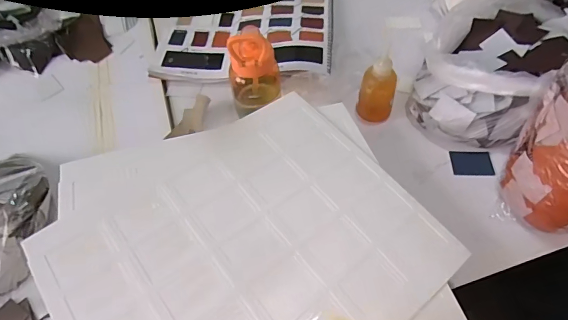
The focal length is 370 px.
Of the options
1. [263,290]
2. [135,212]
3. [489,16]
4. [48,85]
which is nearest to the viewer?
[263,290]

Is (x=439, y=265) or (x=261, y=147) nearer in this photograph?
(x=439, y=265)

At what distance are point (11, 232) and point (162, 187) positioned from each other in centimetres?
22.5

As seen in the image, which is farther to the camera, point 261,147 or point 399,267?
point 261,147

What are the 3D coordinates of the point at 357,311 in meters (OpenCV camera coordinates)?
(0.081, 0.168, 0.411)

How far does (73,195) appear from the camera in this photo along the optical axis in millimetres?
479

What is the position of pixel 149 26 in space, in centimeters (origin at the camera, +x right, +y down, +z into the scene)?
(-30.9, -30.6, 84.7)

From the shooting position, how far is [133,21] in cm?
85.3

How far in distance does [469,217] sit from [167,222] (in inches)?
17.48

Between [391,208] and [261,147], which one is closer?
[391,208]

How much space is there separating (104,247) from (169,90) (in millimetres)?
397

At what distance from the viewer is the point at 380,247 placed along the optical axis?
45.7 cm

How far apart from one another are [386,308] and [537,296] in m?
0.845

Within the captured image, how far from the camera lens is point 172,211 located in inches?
18.39

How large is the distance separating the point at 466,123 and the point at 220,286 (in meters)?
0.454

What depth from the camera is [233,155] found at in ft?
1.735

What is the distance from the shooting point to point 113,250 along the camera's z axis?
433 mm

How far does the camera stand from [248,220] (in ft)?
1.533

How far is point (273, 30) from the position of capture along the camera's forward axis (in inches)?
30.79

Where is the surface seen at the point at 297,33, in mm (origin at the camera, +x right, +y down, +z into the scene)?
(27, -262, 767)

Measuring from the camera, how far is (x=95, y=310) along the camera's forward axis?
40.0cm

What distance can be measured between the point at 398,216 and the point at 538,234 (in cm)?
24.2

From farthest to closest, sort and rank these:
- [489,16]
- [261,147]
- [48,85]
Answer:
1. [48,85]
2. [489,16]
3. [261,147]
